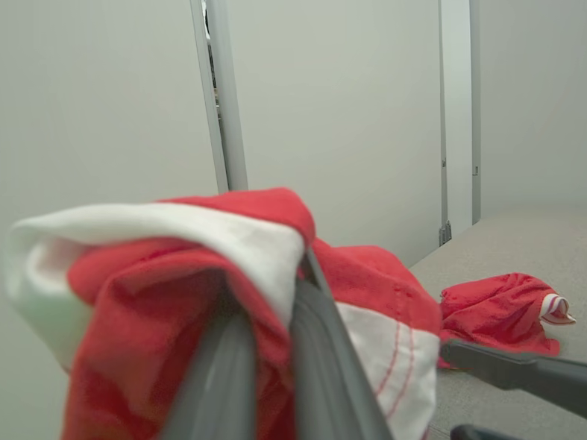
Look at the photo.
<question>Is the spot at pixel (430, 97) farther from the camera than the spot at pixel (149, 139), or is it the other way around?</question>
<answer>the spot at pixel (430, 97)</answer>
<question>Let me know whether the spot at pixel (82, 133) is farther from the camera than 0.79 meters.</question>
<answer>no</answer>
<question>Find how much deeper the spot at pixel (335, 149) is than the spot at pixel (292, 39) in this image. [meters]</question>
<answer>0.164 meters</answer>
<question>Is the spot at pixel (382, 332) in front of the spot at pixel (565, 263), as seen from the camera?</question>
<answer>yes</answer>
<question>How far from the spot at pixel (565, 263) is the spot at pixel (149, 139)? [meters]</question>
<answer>0.854 meters</answer>
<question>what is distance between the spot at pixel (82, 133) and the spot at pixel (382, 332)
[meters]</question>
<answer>0.570 meters</answer>
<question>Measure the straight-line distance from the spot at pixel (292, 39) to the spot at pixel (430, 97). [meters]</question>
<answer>0.722 meters</answer>
